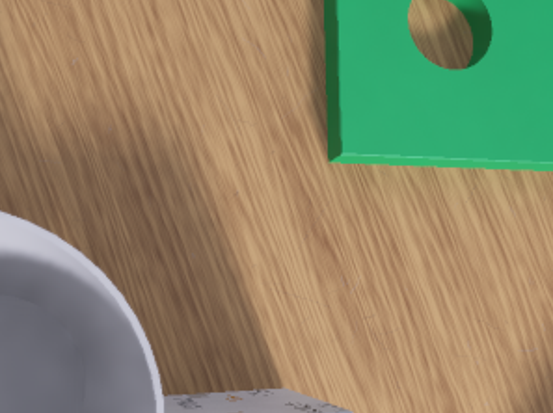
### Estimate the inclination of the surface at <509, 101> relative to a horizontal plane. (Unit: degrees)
0°

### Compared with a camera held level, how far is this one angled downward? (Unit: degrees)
71°

